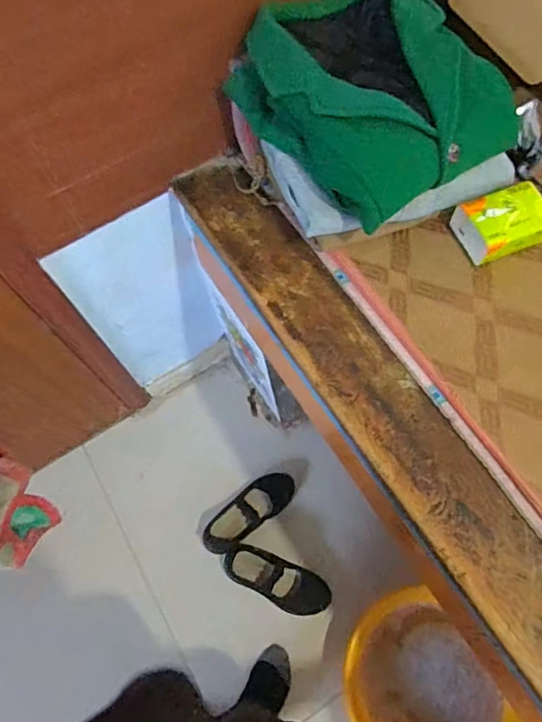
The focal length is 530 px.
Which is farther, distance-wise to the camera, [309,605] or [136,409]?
[136,409]

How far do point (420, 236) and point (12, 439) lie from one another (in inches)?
37.54

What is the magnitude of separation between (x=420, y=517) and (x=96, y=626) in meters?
0.881

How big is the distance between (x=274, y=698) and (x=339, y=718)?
136mm

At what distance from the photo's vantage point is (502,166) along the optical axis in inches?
31.24

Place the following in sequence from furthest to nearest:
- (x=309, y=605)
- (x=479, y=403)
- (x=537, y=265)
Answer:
(x=309, y=605), (x=537, y=265), (x=479, y=403)

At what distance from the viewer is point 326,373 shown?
2.306 feet

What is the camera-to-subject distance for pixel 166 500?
1323mm

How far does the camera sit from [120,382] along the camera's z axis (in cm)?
129.9

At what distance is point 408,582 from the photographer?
1.157 metres

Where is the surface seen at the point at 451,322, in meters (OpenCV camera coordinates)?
(0.255, -0.055, 0.745)

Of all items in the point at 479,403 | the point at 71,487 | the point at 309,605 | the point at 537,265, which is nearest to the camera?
the point at 479,403

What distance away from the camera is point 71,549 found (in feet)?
4.085

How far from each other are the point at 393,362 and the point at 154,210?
48.7 cm

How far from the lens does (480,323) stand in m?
0.731

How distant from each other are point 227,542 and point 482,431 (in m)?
0.732

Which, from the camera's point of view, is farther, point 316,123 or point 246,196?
point 246,196

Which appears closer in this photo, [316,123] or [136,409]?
[316,123]

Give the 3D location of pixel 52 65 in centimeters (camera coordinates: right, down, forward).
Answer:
(-27.9, -37.7, 67.1)

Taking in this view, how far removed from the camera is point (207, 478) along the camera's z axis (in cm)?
133.4

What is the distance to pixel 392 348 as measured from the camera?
71.3cm

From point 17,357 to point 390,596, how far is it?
2.903 feet

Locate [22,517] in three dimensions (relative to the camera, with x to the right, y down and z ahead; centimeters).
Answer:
(-18.8, 11.8, 41.3)
